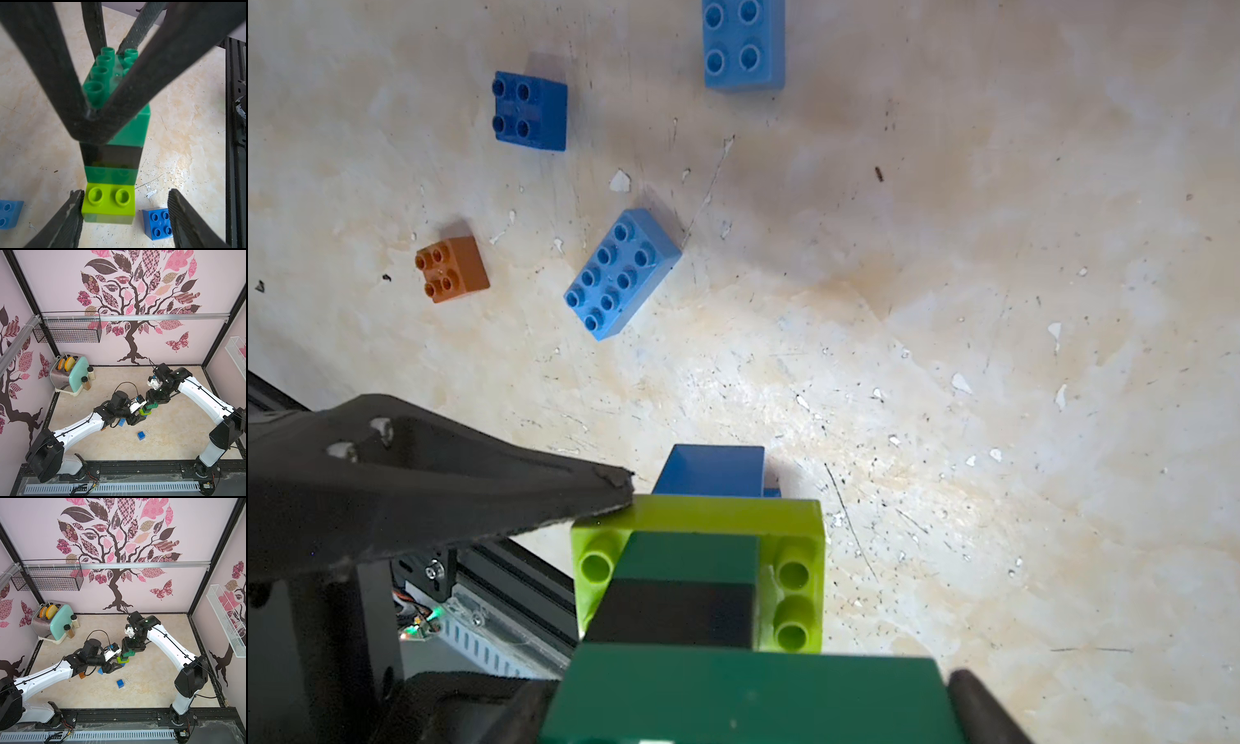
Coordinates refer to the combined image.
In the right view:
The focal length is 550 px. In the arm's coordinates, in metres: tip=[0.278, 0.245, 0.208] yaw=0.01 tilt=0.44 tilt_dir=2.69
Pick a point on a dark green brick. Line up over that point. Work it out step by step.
Dark green brick: at (744, 701)
Spot straight below the gripper: (747, 709)
Gap right in the picture ≈ 0.001 m
Gap up in the picture ≈ 0.007 m
Picture right, in the arm's axes = (cos(yaw), sin(yaw)) = (cos(0.01), sin(0.01)) = (1.000, 0.010)
Picture up, in the arm's axes = (-sin(yaw), cos(yaw)) = (-0.010, 1.000)
Move = gap right × picture right + gap up × picture up = 0.001 × (1.000, 0.010) + 0.007 × (-0.010, 1.000) = (0.001, 0.007) m
Target = tip + move = (0.278, 0.245) + (0.001, 0.007) = (0.279, 0.252) m
Length of the move = √(0.001² + 0.007²) = 0.007 m
Lined up to begin with (within 0.02 m)? 0.007 < 0.02, so yes
